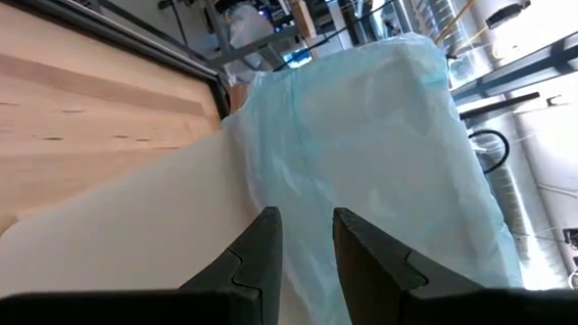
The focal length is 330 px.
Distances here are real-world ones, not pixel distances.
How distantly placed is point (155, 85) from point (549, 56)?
98.95 inches

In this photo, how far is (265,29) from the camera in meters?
2.721

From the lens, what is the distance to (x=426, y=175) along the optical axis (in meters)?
0.146

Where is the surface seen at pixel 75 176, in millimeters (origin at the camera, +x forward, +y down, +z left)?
(298, 13, 197)

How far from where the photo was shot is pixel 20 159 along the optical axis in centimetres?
25.2

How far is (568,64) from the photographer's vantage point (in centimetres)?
198.0

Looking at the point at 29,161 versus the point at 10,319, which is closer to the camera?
the point at 10,319

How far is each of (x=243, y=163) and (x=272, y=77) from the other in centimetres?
4.3

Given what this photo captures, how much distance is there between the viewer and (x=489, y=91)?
3031 mm

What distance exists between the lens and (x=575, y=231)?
11.527 ft

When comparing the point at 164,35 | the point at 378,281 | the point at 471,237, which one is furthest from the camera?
the point at 164,35

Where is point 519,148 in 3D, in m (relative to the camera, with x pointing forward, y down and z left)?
(4.124, -0.170, -2.832)

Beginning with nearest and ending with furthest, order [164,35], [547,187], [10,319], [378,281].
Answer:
1. [10,319]
2. [378,281]
3. [164,35]
4. [547,187]

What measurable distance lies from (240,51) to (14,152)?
241.7 cm

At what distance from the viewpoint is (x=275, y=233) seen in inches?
3.28

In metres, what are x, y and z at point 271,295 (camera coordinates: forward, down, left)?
(0.074, 0.030, 0.004)

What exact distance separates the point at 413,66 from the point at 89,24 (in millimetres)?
389

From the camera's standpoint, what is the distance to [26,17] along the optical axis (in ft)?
0.996

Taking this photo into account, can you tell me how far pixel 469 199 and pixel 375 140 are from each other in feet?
0.152

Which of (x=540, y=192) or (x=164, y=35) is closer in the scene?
(x=164, y=35)

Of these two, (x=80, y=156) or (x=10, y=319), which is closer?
(x=10, y=319)

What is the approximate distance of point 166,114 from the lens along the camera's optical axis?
1.653ft

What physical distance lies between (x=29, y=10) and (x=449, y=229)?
40.0 cm
